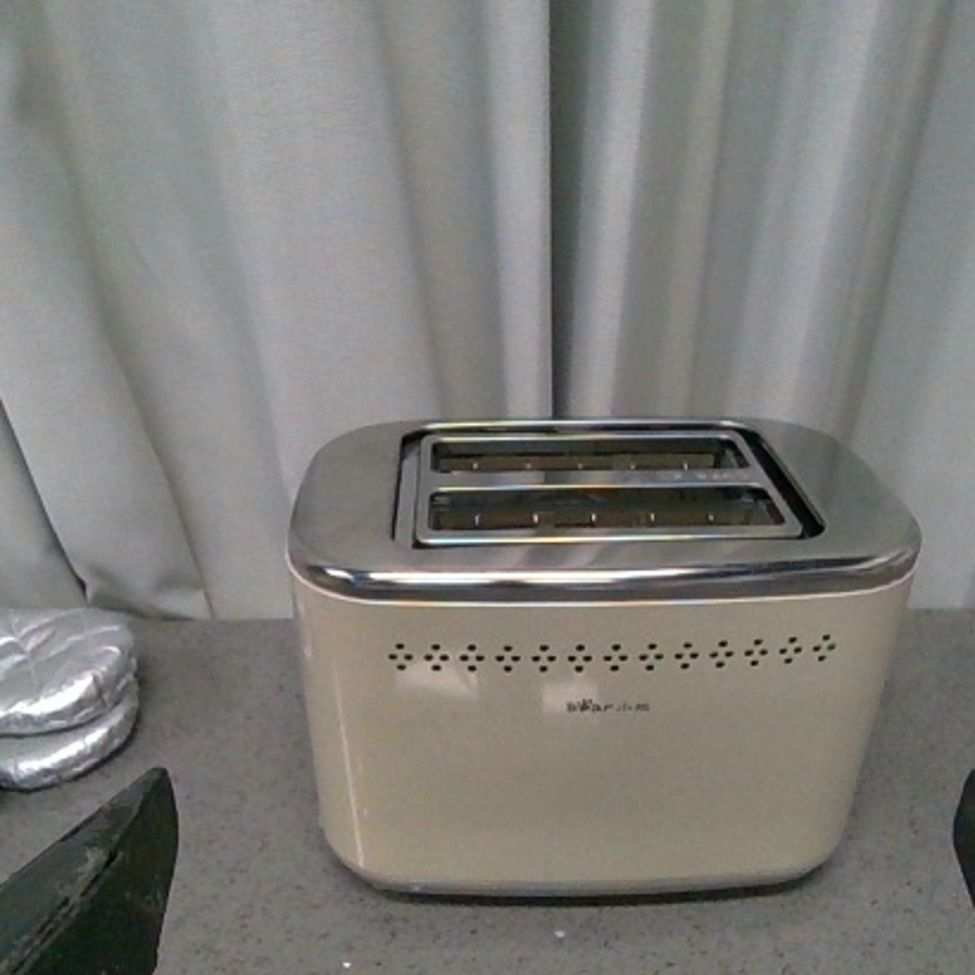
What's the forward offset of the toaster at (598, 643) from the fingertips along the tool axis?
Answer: Looks like 0.214 m.
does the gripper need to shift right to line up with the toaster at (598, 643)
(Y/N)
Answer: Y
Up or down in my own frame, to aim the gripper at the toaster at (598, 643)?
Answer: Shift down.
